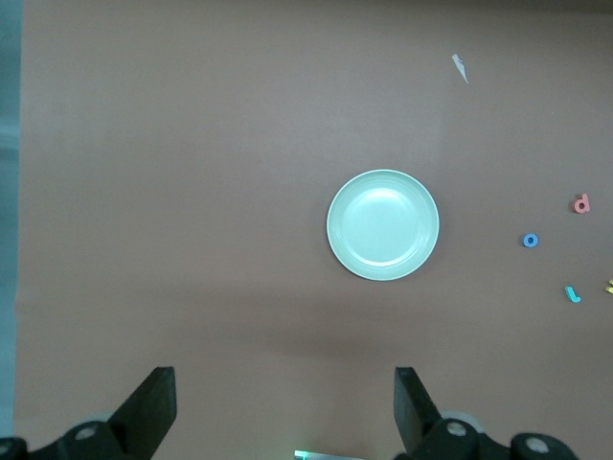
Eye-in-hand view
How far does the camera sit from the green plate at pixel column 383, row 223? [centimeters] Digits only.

67.5

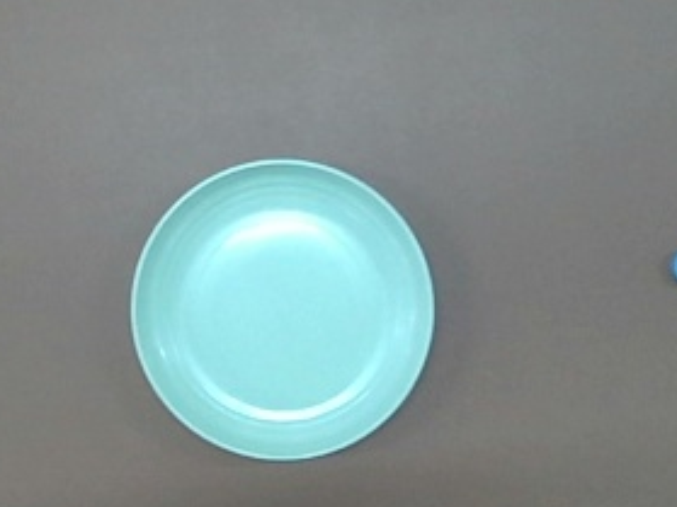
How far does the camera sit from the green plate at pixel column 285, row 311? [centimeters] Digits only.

63.1

